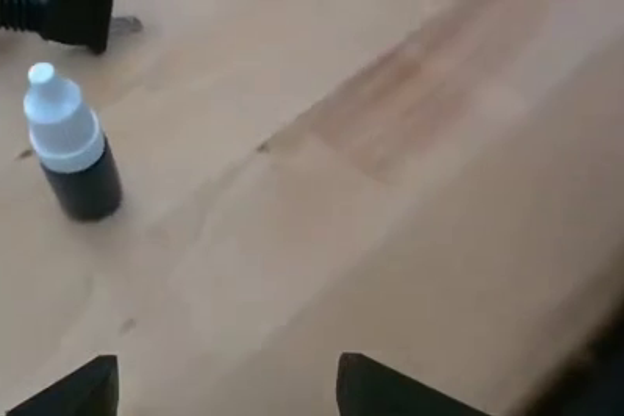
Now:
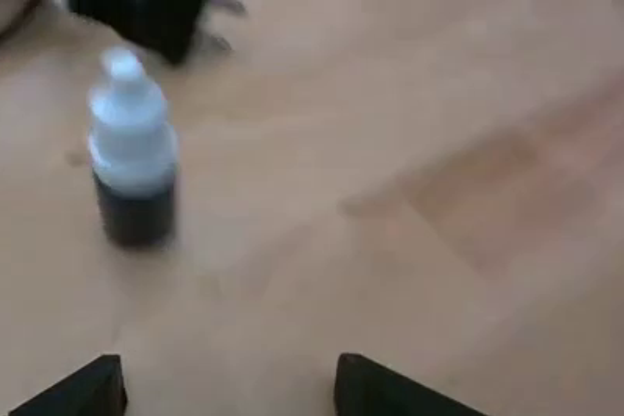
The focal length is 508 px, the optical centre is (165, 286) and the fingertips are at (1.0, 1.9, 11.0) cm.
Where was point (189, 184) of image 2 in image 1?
[125, 153]
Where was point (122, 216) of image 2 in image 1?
[73, 194]
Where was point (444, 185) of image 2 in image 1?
[342, 111]
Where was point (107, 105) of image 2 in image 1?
[36, 107]
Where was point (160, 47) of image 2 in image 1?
[82, 41]
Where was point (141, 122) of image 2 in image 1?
[67, 116]
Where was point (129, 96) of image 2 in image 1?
[51, 96]
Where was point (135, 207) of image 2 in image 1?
[81, 184]
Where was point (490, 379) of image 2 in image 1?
[402, 275]
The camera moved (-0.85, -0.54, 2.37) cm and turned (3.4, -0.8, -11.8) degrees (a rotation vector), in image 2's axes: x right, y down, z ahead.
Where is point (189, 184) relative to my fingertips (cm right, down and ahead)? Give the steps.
Match in image 1: (125, 153)
Lens distortion: small
Without the rotation = (125, 153) rotated by (-3.4, 0.8, 11.8) degrees = (157, 180)
Shift in x = 157 − 189 = -32 px
Pixels from centre = 157 − 165 = -8 px
Depth = (focal length × move right − pixels from centre × move ahead) / shift = (508 × (-0.85) − (-8) × 2.37) / (-32) = (-431.8 − (-18.96)) / (-32) = -412.84 / (-32) = 12.9 cm
Right of the camera = (x − centre x) × depth / focal length = (189 − 165) × 12.9 / 508 = 0.6 cm
Down from the camera = (y − centre y) × depth / focal length = (184 − 286) × 12.9 / 508 = -2.6 cm
Offset = (right, down, depth) − fingertips = (0.6, -2.6, 12.9) − (1.0, 1.9, 11.0) = (-0.4, -4.5, 1.9) cm
Would the fingertips close on that exact spot? no
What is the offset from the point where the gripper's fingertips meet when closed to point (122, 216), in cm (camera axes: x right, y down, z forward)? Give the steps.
Match in image 1: (73, 194)
Lens distortion: small
Without the rotation = (73, 194) rotated by (-3.4, 0.8, 11.8) degrees = (99, 209)
Shift in x = 99 − 122 = -23 px
Pixels from centre = 99 − 165 = -66 px
Depth = (focal length × move right − pixels from centre × move ahead) / shift = (508 × (-0.85) − (-66) × 2.37) / (-23) = (-431.8 − (-156.42)) / (-23) = -275.38 / (-23) = 12.0 cm
Right of the camera = (x − centre x) × depth / focal length = (122 − 165) × 12.0 / 508 = -1.0 cm
Down from the camera = (y − centre y) × depth / focal length = (216 − 286) × 12.0 / 508 = -1.7 cm
Offset = (right, down, depth) − fingertips = (-1.0, -1.7, 12.0) − (1.0, 1.9, 11.0) = (-2.0, -3.6, 1.0) cm
Would the fingertips close on that exact spot? no
